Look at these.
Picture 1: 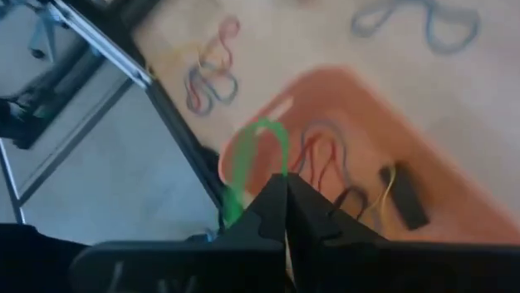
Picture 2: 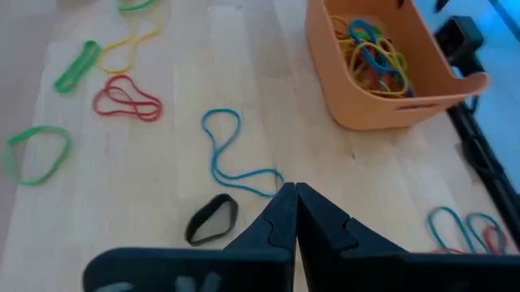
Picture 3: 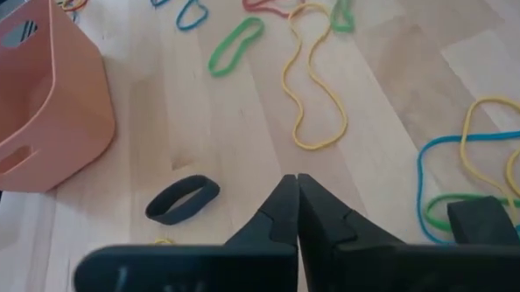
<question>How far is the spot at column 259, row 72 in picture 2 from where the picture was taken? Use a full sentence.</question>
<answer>The z-distance from the camera to the spot at column 259, row 72 in picture 2 is 12.6 inches.</answer>
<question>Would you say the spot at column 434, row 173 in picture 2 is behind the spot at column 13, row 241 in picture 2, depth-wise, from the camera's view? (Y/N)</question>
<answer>Y.</answer>
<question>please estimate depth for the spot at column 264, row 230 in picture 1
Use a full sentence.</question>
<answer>The spot at column 264, row 230 in picture 1 lies at roughly 2.5 inches from the camera.</answer>
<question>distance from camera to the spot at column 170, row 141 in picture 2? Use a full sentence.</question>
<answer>The camera is separated from the spot at column 170, row 141 in picture 2 by 10.6 inches.</answer>
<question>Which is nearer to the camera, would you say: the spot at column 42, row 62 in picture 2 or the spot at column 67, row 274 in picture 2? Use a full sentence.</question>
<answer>From the camera's viewpoint, the closer of the spot at column 42, row 62 in picture 2 and the spot at column 67, row 274 in picture 2 is the spot at column 67, row 274 in picture 2.</answer>
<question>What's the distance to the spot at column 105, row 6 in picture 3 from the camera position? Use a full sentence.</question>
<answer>The photo places the spot at column 105, row 6 in picture 3 at a depth of 16.9 inches.</answer>
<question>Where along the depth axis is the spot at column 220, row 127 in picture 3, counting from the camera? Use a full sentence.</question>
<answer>Judging by eye, the spot at column 220, row 127 in picture 3 is 10.0 inches from the camera.</answer>
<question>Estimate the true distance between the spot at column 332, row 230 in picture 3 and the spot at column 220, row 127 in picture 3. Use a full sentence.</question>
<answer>As the crow flies, the spot at column 332, row 230 in picture 3 to the spot at column 220, row 127 in picture 3 is 7.7 inches.</answer>
